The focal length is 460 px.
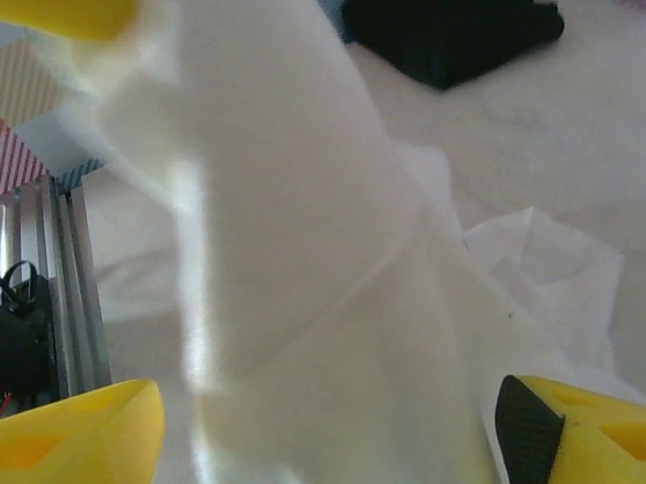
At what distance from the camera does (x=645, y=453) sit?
7.2cm

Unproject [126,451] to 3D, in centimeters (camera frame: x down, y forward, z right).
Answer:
(3.7, 8.0, -3.4)

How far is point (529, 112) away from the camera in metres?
0.465

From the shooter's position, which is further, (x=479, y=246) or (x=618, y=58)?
(x=618, y=58)

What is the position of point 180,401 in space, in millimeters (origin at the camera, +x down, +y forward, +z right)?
(122, 350, -110)

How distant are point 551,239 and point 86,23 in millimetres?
370

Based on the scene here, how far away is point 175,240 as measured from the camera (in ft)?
1.548

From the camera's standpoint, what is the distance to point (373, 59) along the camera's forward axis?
0.608 m

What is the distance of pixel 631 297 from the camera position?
316mm

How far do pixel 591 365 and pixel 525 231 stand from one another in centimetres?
12.1

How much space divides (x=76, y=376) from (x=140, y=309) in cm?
7.5

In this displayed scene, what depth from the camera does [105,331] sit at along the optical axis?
1.358 ft

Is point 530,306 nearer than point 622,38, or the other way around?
point 530,306

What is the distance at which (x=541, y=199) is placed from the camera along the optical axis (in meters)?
0.390

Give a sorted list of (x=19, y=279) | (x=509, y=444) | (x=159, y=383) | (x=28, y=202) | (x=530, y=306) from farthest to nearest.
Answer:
(x=28, y=202) > (x=19, y=279) > (x=159, y=383) > (x=530, y=306) > (x=509, y=444)

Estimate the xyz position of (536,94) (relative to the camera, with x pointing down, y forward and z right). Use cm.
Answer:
(-15.9, 48.1, 22.9)

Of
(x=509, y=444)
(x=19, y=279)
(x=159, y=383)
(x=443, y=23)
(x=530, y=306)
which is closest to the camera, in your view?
(x=509, y=444)

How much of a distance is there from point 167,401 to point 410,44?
0.474 m

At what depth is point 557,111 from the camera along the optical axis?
45.6 cm

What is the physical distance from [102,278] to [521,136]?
44.4 centimetres

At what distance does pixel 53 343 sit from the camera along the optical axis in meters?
0.417

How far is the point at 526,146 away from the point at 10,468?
45.7 centimetres
